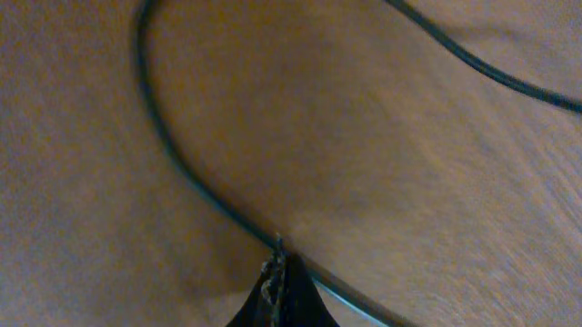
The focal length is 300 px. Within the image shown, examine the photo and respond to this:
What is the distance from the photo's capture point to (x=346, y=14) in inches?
4.58

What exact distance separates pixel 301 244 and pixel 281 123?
0.144 feet

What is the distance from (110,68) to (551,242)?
7.20 inches

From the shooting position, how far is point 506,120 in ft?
0.40

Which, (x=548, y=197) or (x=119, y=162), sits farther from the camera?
(x=548, y=197)

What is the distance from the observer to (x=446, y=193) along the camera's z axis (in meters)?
0.12

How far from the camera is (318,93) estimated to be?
0.11 metres

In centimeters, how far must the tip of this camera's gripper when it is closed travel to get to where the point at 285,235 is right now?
1.2

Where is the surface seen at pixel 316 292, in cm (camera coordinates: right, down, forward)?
(0.6, 3.0, 7.0)

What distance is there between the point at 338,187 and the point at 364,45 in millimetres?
57

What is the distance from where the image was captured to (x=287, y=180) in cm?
10.6

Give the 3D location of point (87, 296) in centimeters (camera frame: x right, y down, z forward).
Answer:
(-6.5, 4.2, 9.3)

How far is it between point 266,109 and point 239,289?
0.208ft

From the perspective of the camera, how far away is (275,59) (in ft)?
0.36

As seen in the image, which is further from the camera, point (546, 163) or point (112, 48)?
point (546, 163)

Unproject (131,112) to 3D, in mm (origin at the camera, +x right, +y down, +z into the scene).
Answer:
(-55, -18, 100)

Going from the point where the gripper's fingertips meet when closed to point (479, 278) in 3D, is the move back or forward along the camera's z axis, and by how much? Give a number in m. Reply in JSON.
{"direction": "forward", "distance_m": 0.019}

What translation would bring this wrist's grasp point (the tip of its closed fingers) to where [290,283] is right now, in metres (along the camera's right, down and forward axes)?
(0.001, -0.004, -0.023)

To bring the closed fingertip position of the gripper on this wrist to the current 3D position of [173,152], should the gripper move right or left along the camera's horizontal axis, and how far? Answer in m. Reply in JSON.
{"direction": "left", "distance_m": 0.040}

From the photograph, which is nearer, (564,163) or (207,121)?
(207,121)

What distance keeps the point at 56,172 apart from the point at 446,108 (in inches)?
5.64

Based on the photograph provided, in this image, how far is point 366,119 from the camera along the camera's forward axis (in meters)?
0.11

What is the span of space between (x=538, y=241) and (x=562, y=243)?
0.01 m

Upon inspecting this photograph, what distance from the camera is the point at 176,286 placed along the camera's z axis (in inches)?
3.82

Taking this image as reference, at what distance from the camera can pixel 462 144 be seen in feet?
0.39
